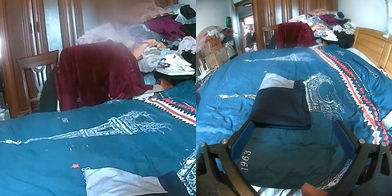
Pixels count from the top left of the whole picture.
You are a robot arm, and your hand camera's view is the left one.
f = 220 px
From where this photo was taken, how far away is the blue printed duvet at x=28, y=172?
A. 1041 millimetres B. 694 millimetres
B
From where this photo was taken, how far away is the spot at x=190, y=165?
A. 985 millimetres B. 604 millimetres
B
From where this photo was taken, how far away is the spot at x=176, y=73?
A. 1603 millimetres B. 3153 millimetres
A
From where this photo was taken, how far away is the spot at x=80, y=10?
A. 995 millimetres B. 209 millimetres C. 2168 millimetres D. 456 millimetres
C
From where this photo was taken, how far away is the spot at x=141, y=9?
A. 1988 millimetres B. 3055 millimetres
A
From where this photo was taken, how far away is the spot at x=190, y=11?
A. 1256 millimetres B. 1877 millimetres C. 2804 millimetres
B
